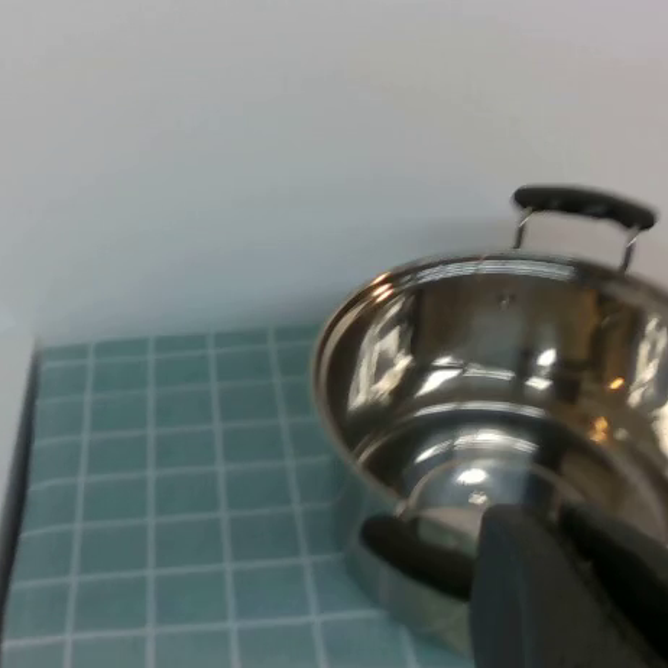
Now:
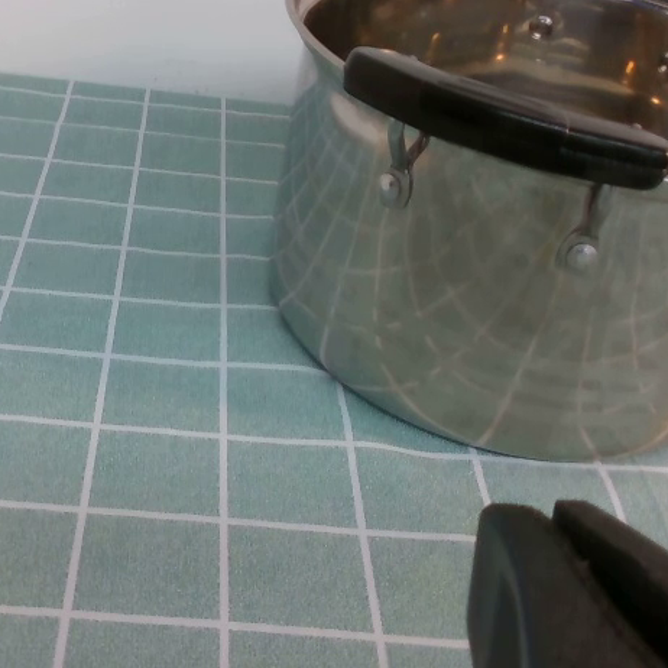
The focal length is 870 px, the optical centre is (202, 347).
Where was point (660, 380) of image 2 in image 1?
hidden
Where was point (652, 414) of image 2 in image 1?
hidden
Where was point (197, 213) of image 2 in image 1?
[270, 464]
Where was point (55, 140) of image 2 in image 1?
[152, 410]
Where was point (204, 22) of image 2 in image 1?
[246, 283]
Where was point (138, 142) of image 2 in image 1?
[212, 397]
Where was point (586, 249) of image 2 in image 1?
hidden
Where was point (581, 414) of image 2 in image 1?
hidden
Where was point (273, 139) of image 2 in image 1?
hidden
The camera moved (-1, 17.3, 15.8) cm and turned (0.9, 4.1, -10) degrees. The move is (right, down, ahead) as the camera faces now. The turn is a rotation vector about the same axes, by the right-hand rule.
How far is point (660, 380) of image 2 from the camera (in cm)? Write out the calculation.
Match in image 1: hidden, so can't triangulate
Estimated depth ~ 32.3 cm
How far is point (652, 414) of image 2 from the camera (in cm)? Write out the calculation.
Match in image 1: hidden, so can't triangulate
Estimated depth ~ 33.7 cm
